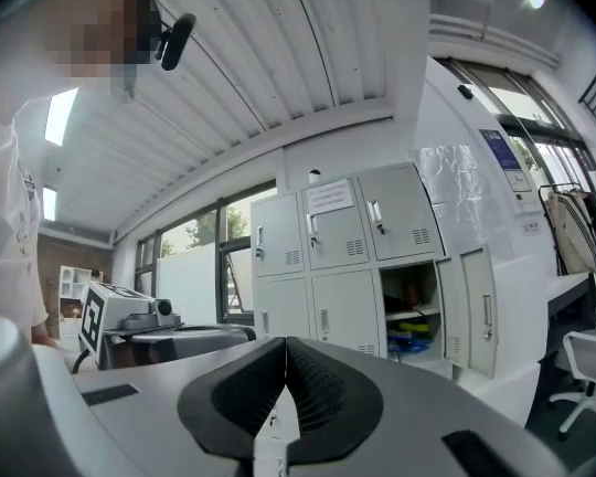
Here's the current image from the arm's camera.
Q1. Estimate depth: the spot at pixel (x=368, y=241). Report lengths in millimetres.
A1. 701 mm.

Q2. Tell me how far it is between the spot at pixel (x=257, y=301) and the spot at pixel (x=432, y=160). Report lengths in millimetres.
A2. 1193 mm.

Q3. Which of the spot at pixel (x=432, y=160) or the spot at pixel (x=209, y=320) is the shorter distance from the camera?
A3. The spot at pixel (x=432, y=160).

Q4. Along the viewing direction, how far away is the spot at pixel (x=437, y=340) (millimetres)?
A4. 603 mm.

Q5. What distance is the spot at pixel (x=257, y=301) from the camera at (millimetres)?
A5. 796 mm.

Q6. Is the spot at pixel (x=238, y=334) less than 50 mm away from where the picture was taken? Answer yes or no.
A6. No.

